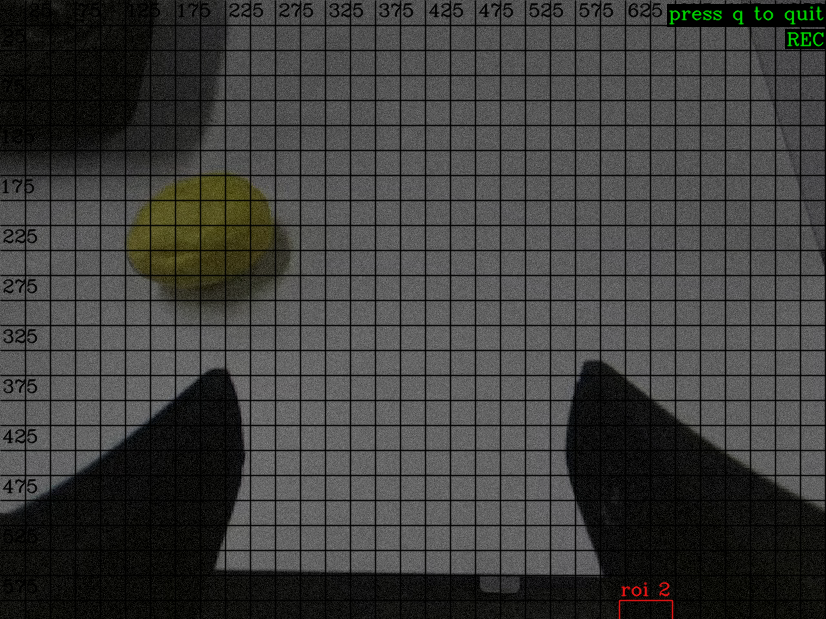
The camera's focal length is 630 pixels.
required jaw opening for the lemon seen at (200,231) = 8 centimeters
